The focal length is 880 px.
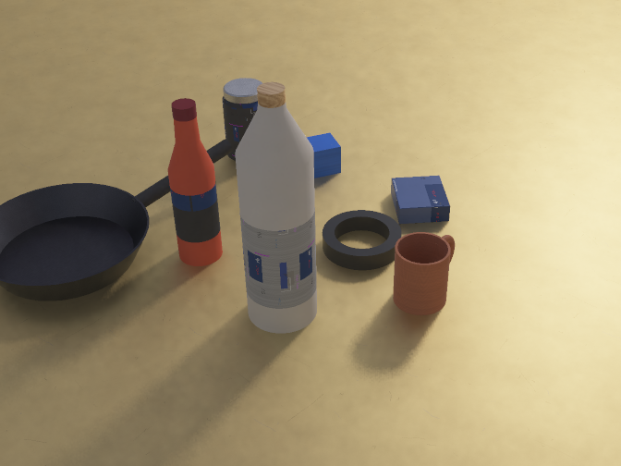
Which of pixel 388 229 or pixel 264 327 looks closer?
pixel 264 327

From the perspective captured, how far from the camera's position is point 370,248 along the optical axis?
3.905 ft

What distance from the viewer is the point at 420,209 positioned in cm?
126.3

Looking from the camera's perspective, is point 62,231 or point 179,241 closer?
point 179,241

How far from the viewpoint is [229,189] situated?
4.469 feet

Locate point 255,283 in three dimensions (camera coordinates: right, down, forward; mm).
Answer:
(-66, 60, 1059)

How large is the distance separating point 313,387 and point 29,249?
0.48 meters

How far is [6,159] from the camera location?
1450mm

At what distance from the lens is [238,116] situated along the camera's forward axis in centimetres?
136.6

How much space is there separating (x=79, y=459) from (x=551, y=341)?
1.842 ft

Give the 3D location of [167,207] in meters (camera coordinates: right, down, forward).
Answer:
(-0.214, -0.038, 1.324)

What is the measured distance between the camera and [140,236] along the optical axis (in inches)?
48.20

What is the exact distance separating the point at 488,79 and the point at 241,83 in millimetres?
519

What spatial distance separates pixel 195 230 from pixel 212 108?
46.5 centimetres

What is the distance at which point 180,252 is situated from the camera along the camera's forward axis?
1.21 metres

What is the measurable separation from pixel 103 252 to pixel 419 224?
1.467 ft

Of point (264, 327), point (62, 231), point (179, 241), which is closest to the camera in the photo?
point (264, 327)

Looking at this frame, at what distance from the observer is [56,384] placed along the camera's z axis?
3.375 ft

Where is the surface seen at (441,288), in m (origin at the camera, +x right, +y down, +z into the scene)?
(0.162, 0.069, 1.099)

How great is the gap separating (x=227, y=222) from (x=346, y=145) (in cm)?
28.1

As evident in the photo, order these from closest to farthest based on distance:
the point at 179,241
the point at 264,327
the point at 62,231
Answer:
1. the point at 264,327
2. the point at 179,241
3. the point at 62,231

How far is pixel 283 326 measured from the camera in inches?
42.72
